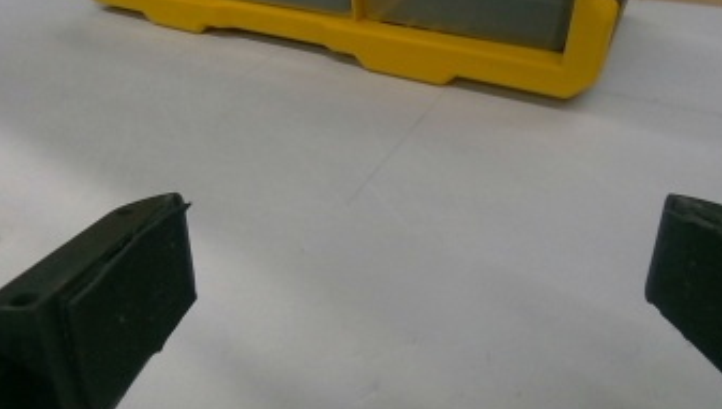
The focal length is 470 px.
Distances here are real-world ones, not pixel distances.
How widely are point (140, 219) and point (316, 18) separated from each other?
236 millimetres

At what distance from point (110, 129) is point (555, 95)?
0.235 metres

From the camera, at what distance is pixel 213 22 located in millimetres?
327

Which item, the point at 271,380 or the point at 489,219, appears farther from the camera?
the point at 489,219

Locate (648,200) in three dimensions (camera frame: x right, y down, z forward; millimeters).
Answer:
(117, -2, 184)

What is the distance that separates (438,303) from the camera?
6.23 inches

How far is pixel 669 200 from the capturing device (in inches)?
3.30

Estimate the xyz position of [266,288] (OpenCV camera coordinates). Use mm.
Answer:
(-34, 30, 169)

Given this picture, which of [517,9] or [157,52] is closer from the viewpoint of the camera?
[517,9]

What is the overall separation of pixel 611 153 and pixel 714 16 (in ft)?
0.636

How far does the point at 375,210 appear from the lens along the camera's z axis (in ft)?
0.636

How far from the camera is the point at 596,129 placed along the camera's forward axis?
221mm

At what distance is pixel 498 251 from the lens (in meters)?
0.172

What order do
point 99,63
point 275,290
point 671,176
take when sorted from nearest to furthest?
point 275,290 < point 671,176 < point 99,63

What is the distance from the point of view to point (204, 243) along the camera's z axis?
0.188 meters

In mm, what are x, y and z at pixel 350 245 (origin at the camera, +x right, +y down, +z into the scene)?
(-4, 16, 181)

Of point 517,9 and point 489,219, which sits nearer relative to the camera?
point 489,219

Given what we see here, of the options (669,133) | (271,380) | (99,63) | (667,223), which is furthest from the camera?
(99,63)

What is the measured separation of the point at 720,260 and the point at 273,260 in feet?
0.460

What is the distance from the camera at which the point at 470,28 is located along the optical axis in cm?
24.1

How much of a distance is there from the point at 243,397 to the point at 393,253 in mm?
71

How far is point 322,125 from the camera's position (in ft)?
0.797

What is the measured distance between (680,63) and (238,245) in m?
0.265
